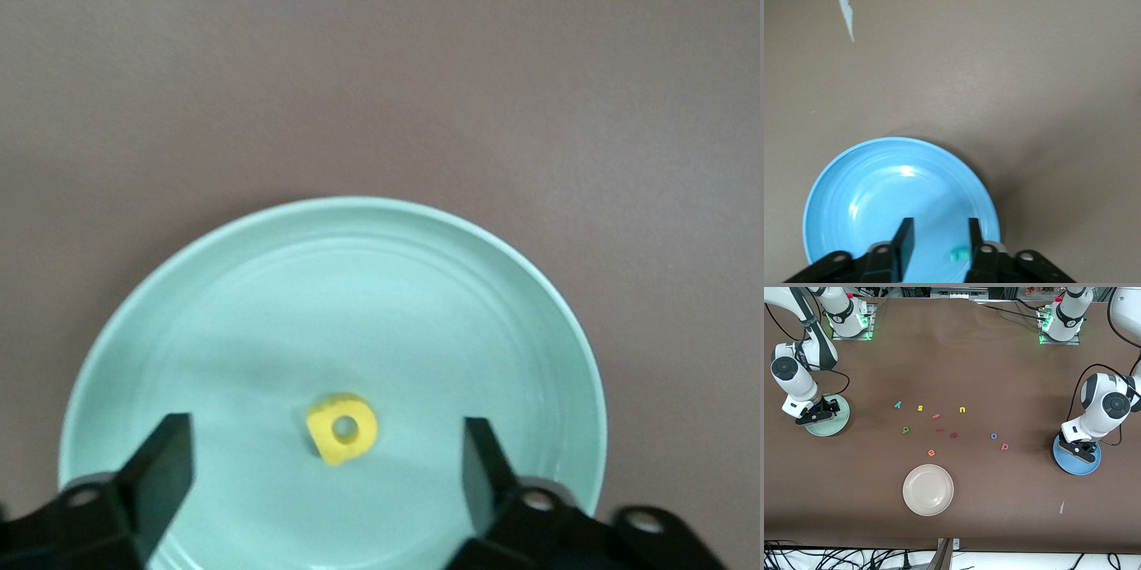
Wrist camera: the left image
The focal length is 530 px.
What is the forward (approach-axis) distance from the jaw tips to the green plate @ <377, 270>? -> 41 mm
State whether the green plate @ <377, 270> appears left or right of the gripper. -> right
